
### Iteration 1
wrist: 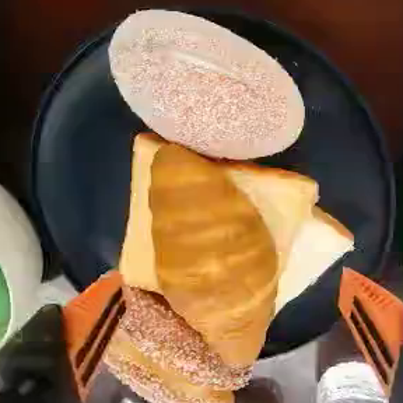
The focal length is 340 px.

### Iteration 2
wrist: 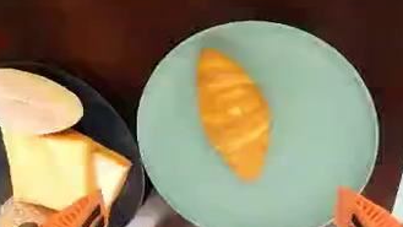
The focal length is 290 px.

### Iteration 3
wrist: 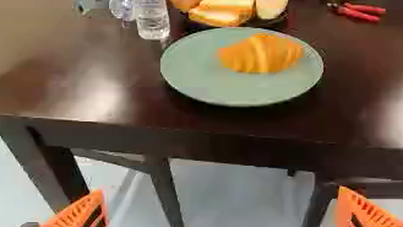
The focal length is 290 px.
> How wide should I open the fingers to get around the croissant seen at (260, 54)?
~0.059 metres
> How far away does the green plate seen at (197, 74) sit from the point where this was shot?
~0.449 metres
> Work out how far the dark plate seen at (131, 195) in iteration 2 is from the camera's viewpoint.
~0.382 metres
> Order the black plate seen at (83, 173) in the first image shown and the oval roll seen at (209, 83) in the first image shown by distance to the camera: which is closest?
The oval roll
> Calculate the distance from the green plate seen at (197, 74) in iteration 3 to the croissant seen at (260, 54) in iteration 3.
~0.099 metres
